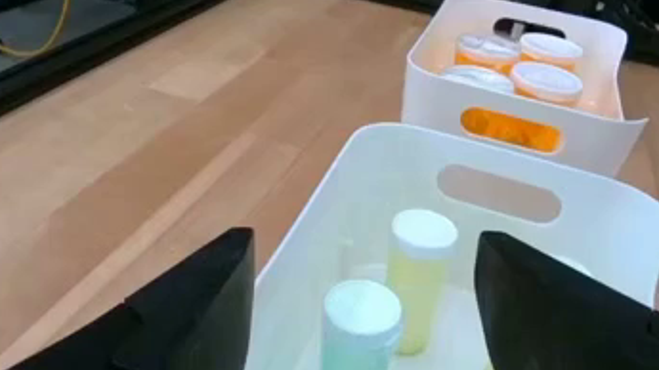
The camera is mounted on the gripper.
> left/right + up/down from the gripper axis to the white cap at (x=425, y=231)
Right 3.5 cm, down 6.0 cm.
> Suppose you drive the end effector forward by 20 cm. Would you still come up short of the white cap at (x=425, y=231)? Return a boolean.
False
